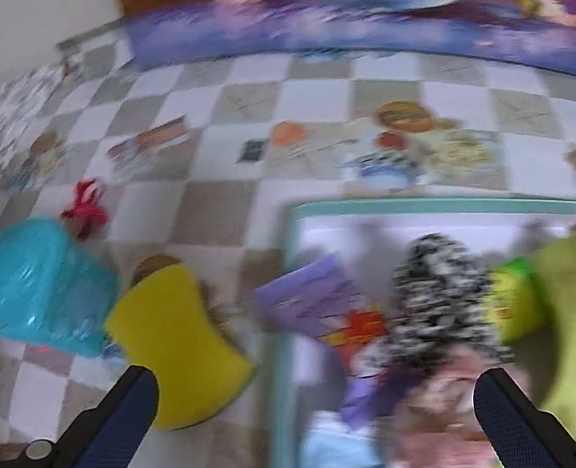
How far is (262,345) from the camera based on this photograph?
0.238 metres

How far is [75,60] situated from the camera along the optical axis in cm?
47.8

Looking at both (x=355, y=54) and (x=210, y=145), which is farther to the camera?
(x=355, y=54)

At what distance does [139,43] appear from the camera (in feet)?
1.318

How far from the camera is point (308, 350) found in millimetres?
228

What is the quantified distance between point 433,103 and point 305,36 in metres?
0.157

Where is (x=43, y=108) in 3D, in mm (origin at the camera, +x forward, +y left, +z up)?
(458, 363, 191)

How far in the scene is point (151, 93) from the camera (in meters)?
0.399

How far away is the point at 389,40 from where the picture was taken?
0.348 metres

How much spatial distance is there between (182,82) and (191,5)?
0.090m

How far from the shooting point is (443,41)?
33.2cm

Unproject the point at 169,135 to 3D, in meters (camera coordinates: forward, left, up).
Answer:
(0.354, 0.117, 0.098)

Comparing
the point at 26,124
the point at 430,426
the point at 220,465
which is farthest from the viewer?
the point at 26,124

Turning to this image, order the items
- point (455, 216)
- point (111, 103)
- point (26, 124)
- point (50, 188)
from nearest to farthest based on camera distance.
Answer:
point (455, 216)
point (50, 188)
point (111, 103)
point (26, 124)

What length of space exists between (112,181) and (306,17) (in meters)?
0.256

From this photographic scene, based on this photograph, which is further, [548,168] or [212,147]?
[212,147]

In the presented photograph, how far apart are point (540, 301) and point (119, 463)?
0.737 ft

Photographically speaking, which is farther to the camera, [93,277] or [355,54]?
[355,54]

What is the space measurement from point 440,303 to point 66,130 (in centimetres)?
45.5

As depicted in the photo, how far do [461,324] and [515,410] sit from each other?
0.106 metres

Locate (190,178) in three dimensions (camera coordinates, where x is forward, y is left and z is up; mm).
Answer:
(320, 84, 48)

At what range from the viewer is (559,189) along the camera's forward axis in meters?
0.247

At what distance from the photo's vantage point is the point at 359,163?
0.961 ft
